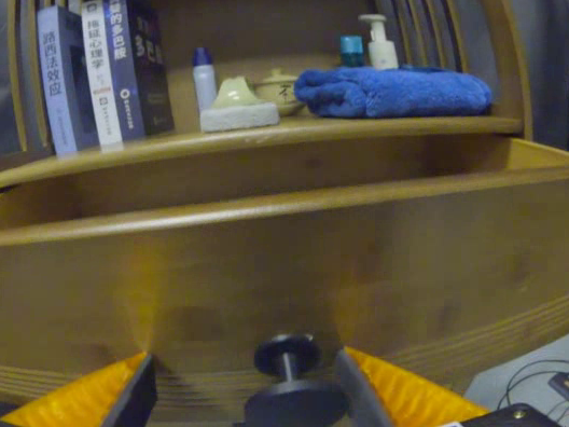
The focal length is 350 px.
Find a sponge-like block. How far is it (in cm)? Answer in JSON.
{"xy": [220, 118], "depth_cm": 29.9}
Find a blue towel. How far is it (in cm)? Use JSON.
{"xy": [363, 91], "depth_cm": 27.3}
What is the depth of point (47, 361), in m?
0.15
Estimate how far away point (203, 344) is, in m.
0.14
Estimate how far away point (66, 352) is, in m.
0.14
